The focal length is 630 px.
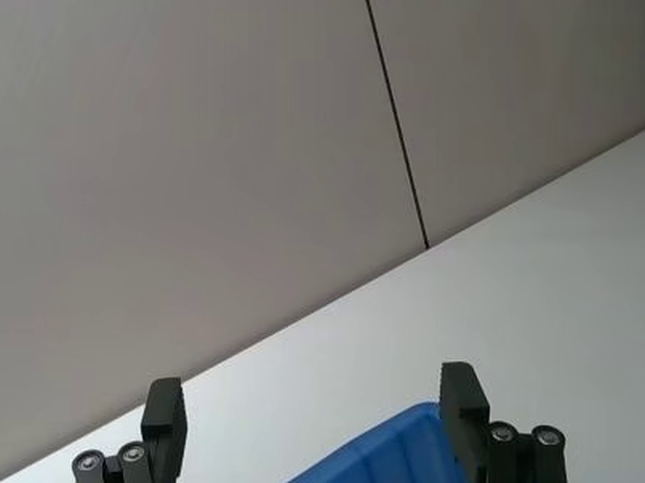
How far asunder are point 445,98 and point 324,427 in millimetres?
370

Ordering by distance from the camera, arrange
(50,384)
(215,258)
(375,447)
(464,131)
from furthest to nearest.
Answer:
(464,131), (215,258), (50,384), (375,447)

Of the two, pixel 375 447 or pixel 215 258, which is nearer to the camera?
pixel 375 447

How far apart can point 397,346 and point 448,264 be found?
0.133 metres

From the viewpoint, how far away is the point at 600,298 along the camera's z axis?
1.748 feet

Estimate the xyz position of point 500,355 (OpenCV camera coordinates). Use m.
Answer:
(0.133, 0.085, 0.496)

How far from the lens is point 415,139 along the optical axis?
25.94 inches

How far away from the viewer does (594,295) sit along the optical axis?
0.540 metres

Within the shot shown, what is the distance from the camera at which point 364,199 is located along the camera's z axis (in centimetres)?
64.3

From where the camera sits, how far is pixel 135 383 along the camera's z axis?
555mm

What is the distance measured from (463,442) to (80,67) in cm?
41.8

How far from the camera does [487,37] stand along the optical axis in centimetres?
67.6

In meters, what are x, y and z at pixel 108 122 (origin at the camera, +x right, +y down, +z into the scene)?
(-0.173, -0.096, 0.491)

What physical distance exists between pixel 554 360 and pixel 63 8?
449 millimetres

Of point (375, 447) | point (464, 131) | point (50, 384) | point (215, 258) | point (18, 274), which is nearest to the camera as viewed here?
point (375, 447)

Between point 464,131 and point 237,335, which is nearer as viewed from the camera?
point 237,335

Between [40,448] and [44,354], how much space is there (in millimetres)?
82

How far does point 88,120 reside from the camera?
0.483 meters

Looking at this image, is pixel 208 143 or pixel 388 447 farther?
pixel 208 143

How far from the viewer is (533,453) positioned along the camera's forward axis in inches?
6.29

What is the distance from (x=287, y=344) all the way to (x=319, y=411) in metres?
0.098

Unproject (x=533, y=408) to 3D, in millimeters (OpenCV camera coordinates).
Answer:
(139, 109, 439)

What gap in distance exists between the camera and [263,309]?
1.999 feet
